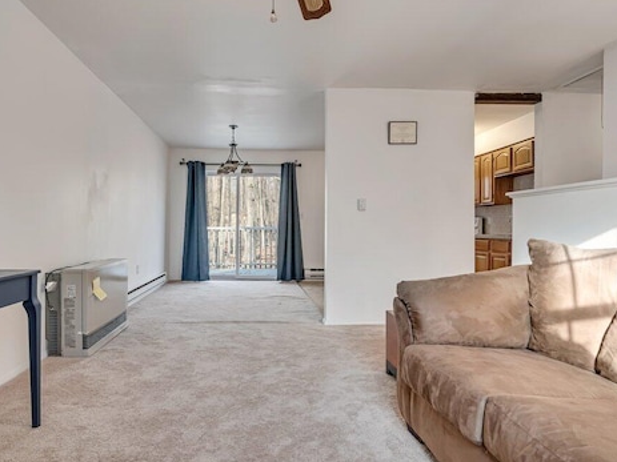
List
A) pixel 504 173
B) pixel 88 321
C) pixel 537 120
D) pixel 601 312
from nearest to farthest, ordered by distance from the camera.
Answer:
1. pixel 601 312
2. pixel 88 321
3. pixel 537 120
4. pixel 504 173

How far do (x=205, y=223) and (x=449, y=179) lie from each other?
4.22 m

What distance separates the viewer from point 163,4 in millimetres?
2426

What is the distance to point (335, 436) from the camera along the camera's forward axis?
1.88 metres

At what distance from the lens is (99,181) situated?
3.73 m

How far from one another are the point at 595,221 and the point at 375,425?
183 centimetres

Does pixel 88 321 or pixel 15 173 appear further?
pixel 88 321

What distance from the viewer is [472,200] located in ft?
14.2

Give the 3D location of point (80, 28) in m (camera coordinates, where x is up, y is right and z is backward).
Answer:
(1.41, -1.58, -2.69)

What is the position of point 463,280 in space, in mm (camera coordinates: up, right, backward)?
(-230, 720, -2037)

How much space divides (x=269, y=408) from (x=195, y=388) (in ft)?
1.65

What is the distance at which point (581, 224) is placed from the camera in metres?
2.76

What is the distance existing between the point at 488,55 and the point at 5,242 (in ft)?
12.2

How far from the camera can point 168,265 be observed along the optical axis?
6.99 m

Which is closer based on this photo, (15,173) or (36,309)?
(36,309)

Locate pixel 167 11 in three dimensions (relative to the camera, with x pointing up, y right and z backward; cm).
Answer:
(140, -90, -250)

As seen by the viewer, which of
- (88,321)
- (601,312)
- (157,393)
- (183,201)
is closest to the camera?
(601,312)

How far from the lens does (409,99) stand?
4213 mm

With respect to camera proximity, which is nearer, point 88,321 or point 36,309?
point 36,309

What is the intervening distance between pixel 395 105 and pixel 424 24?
1334mm

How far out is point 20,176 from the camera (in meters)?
2.41

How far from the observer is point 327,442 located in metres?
1.82

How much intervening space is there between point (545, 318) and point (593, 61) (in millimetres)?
2830
